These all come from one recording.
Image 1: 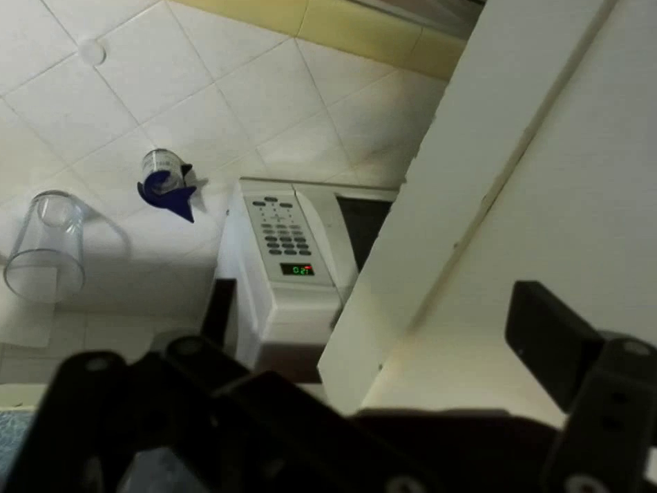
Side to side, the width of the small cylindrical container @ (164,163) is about 7.1 cm.
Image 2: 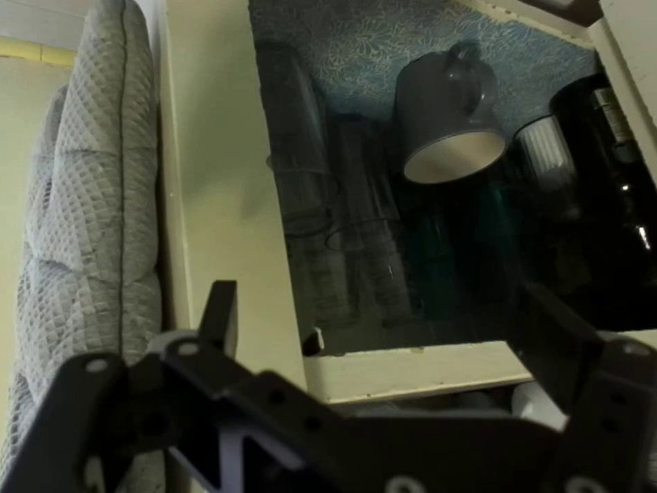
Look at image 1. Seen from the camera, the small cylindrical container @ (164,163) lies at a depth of 63.6 cm.
